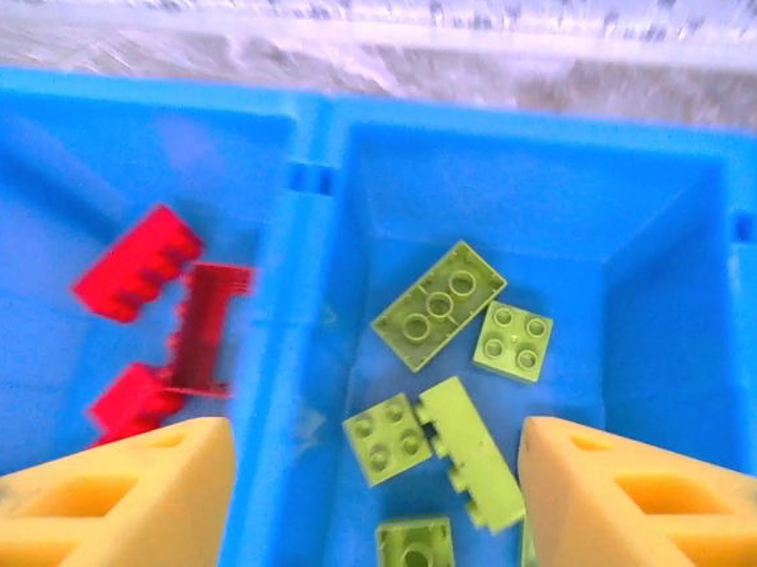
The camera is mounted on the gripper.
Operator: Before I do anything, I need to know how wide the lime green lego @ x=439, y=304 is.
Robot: Around 3.2 centimeters.
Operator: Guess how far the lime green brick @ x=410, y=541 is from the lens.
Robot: Around 22.3 centimeters.
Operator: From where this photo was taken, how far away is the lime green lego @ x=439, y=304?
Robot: Around 26.4 centimeters.
